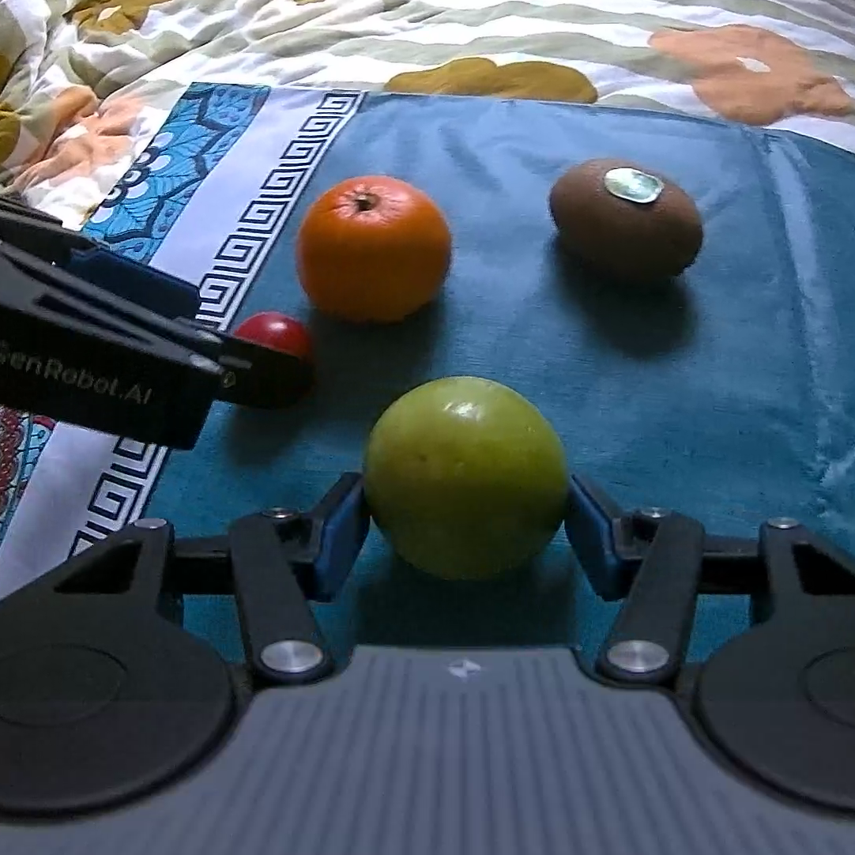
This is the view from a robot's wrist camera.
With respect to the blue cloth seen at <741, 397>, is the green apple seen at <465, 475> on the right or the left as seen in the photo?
Left.
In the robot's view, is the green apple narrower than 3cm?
No.
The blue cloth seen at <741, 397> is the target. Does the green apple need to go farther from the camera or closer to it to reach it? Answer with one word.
Farther.
